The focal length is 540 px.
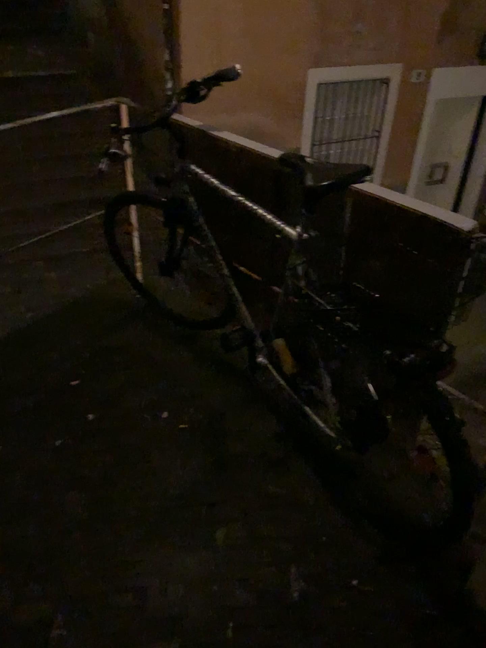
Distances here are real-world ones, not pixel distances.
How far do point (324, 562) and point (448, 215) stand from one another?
1010 mm

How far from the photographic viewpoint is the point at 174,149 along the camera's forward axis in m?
1.78

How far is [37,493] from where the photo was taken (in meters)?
1.69

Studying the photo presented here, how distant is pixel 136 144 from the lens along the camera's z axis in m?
1.92

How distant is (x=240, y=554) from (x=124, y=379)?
0.88 m

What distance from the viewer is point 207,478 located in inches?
69.6

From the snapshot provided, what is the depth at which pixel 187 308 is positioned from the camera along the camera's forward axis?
244 centimetres

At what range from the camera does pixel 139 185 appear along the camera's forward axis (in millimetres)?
2047

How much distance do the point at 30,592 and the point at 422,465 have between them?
1.10m

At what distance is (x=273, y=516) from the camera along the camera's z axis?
1.65 meters

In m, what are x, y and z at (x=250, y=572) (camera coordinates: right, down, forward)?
(0.02, 0.71, 1.50)

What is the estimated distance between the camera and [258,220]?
197 centimetres

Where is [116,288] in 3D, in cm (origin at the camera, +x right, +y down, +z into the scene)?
(-64, -14, 273)

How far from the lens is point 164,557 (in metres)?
1.52

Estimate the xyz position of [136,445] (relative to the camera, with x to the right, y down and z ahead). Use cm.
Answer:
(-37, 45, 187)

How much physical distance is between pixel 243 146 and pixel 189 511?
3.99ft
